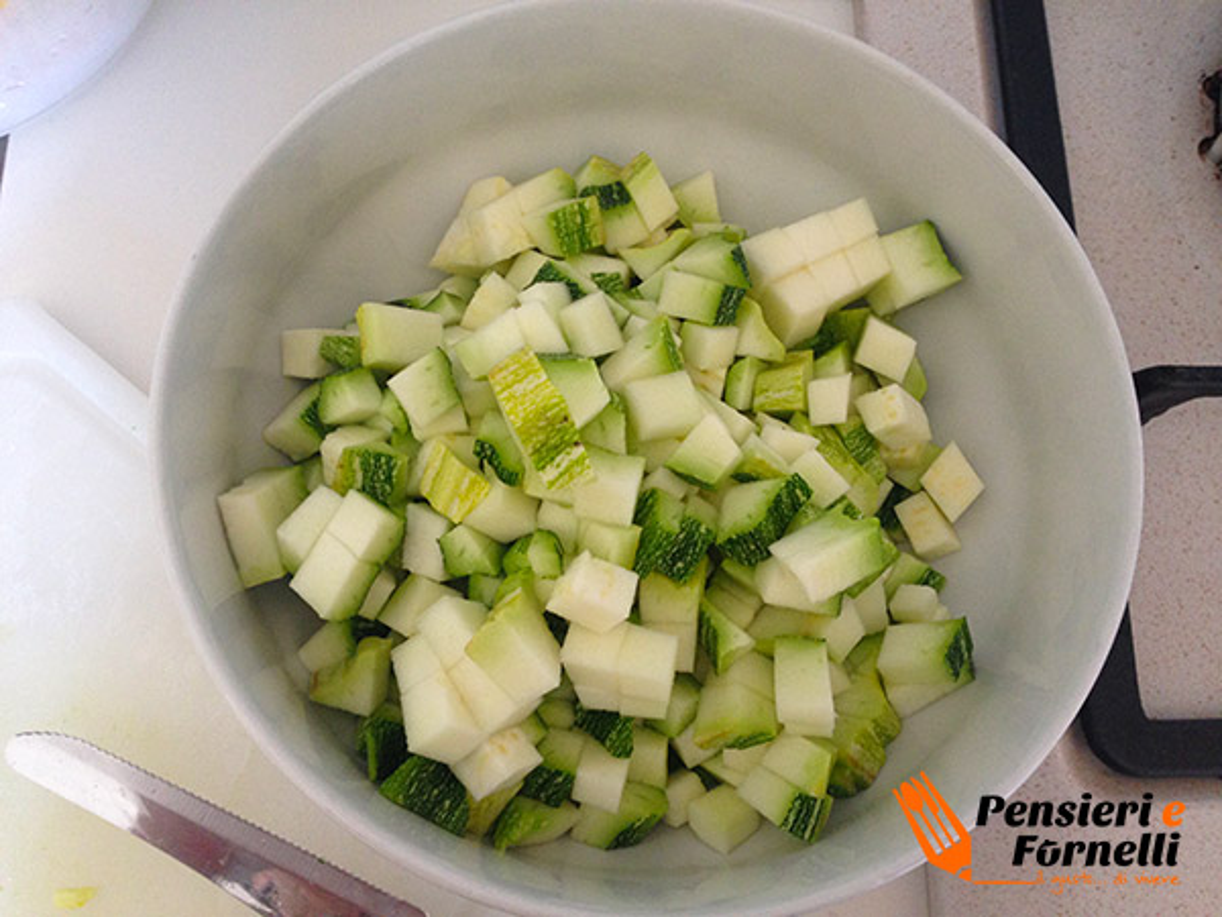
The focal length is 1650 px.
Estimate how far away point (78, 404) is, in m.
0.448
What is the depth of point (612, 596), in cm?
38.1
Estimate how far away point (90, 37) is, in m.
0.462
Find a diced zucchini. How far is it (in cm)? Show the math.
Position in the image: (540, 420)
Endpoints: (508, 357), (571, 483)
Apparent size = sqrt((571 - 508)^2 + (483 - 357)^2) = 141 px
Actual size ≈ 3.3 cm
Depth = focal length * actual size / apparent size = 1650 * 3.3 / 141 = 38.6 cm
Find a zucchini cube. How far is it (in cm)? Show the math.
Position in the image: (518, 649)
Endpoints: (500, 602), (536, 699)
Apparent size = sqrt((536 - 500)^2 + (699 - 602)^2) = 103 px
Actual size ≈ 2.4 cm
Depth = focal length * actual size / apparent size = 1650 * 2.4 / 103 = 38.4 cm
